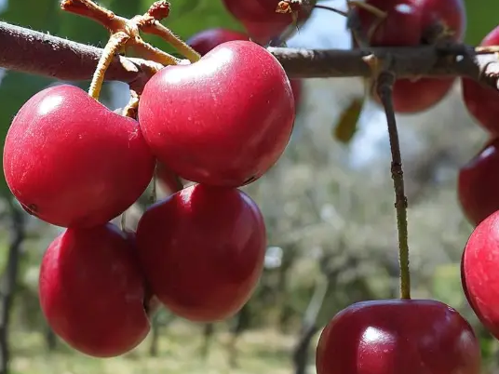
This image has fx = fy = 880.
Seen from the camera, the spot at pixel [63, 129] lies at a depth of 11.4 centimeters.
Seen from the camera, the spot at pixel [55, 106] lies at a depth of 11.5 centimeters.
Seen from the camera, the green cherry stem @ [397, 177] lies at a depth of 12.7 centimeters.
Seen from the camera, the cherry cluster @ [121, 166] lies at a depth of 11.7 centimeters.
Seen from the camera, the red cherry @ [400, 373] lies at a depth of 12.1 centimeters.
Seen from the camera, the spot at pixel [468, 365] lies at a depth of 12.3 centimeters.
